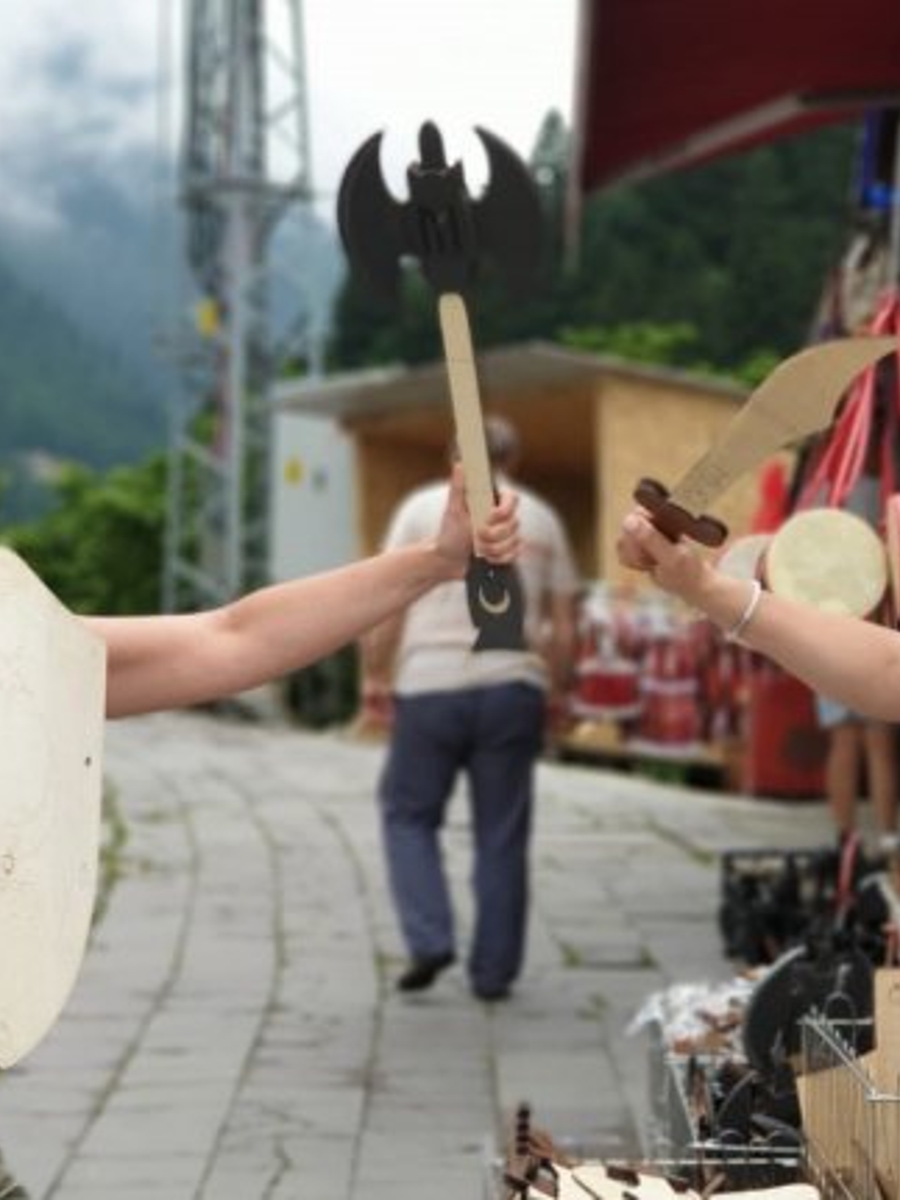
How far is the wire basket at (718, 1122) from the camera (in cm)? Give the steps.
Edges: (650, 1121), (799, 1121)
Real size ≈ 23.5 cm
Size in pixels = 799 − 650 = 149 px
Focal length ≈ 2080 px
Distance = focal length × real size ÷ size in pixels = 2080 × 23.5 ÷ 149 = 328.1 cm
